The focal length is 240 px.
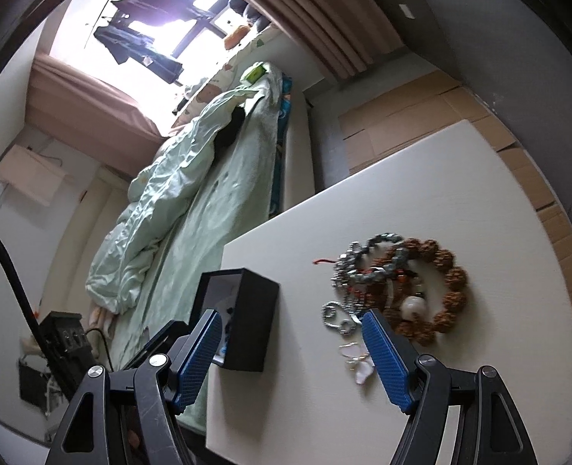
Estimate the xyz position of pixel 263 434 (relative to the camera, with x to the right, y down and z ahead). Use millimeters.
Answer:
(-26, 223, 191)

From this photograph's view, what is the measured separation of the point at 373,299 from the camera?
18.3 centimetres

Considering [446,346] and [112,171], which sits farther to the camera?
[112,171]

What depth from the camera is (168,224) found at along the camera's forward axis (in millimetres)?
776

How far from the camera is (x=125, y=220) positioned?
4.231 feet

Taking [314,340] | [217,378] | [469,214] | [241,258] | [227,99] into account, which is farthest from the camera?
[227,99]

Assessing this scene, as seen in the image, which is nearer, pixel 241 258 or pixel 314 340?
pixel 314 340

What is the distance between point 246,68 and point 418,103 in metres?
1.15

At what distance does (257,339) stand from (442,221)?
0.754ft

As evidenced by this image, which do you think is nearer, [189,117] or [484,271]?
[484,271]

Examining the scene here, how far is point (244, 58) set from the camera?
128.4 cm

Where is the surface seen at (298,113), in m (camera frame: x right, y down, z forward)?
(0.062, -0.623, 1.122)

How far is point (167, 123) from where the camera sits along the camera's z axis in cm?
182.9

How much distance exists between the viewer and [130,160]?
1873 mm

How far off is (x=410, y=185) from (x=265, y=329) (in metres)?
0.23

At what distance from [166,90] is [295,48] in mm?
1718

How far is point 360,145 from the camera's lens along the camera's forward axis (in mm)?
984

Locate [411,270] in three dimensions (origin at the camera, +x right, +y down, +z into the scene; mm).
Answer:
(110, 32, 184)

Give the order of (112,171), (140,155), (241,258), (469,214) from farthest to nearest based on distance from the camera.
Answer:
1. (112,171)
2. (140,155)
3. (241,258)
4. (469,214)

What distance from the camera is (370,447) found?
12.3 centimetres

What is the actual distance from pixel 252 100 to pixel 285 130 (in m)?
0.19

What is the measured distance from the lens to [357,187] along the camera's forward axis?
0.896 feet

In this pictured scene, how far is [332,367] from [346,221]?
15.6cm
